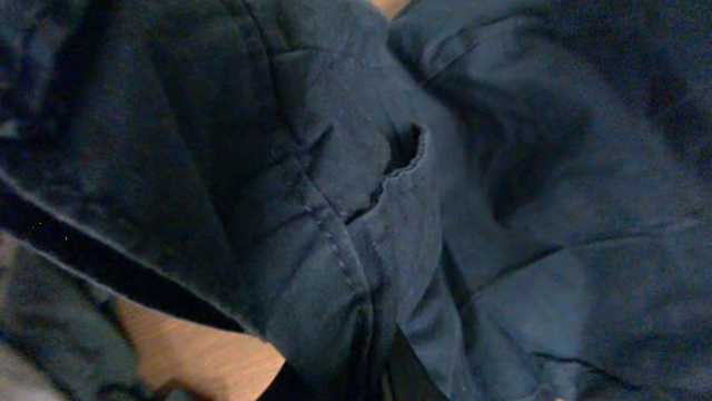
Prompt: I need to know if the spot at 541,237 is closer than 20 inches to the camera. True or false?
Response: True.

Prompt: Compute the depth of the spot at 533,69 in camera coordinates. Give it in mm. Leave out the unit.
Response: 228

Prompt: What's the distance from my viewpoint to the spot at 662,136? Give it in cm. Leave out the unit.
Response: 20.8

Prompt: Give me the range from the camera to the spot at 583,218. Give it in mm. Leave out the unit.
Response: 221

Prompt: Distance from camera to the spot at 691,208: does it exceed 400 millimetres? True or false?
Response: False.

